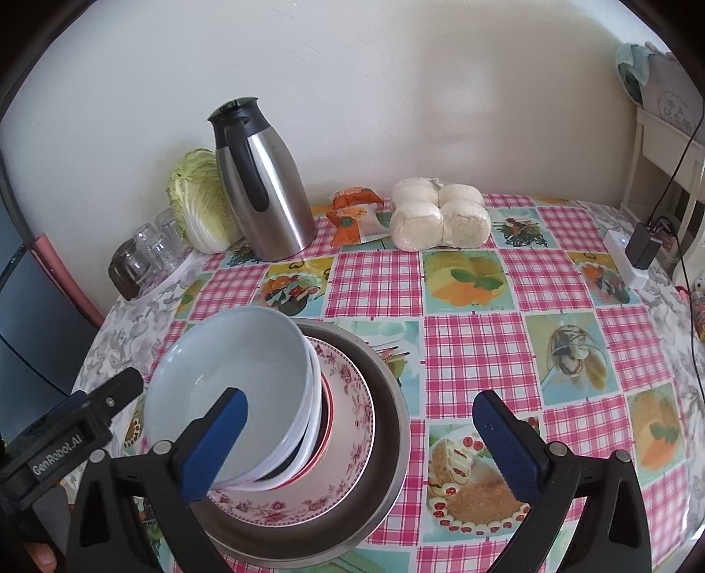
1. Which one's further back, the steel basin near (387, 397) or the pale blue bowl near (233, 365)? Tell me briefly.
the steel basin
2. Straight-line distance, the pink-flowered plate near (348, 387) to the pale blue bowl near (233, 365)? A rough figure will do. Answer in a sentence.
I get 11cm.
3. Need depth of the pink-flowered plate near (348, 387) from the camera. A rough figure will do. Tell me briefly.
About 23cm from the camera.
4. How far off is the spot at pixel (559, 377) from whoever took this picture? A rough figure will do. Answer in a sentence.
I'd estimate 23cm.
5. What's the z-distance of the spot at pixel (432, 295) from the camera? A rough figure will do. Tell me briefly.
Maybe 33cm.
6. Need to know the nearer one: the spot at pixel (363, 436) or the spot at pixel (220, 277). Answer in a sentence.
The nearer one is the spot at pixel (363, 436).
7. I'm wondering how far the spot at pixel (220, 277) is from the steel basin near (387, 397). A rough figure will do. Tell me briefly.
About 39cm.
